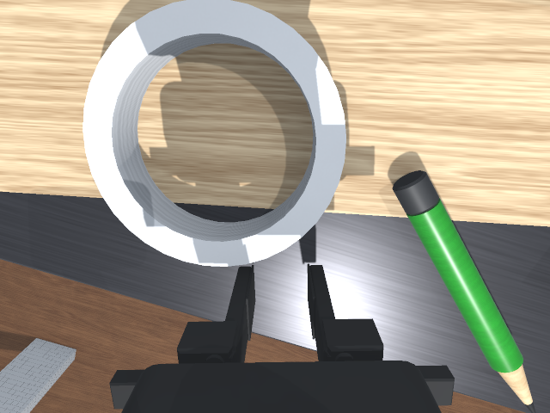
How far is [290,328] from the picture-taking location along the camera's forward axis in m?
0.187

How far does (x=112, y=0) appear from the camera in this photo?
14.9 cm

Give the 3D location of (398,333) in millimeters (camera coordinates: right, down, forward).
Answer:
(60, 62, 184)

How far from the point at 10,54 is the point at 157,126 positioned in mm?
66

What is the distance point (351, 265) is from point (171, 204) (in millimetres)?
87

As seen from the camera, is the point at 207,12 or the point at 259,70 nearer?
the point at 207,12

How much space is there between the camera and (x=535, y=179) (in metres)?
0.160

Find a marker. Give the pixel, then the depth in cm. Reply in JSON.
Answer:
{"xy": [462, 280], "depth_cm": 15.9}

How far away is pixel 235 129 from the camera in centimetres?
16.1

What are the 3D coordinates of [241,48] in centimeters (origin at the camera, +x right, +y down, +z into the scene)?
(-1.3, -6.4, 15.2)

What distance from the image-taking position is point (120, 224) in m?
0.176

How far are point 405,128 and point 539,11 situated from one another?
6.4cm

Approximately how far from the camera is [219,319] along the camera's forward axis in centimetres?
18.7

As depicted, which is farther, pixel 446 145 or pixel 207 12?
pixel 446 145

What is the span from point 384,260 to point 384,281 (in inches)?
0.43

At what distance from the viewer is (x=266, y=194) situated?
0.168 meters

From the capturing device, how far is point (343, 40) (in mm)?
149

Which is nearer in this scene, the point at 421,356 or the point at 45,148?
the point at 45,148
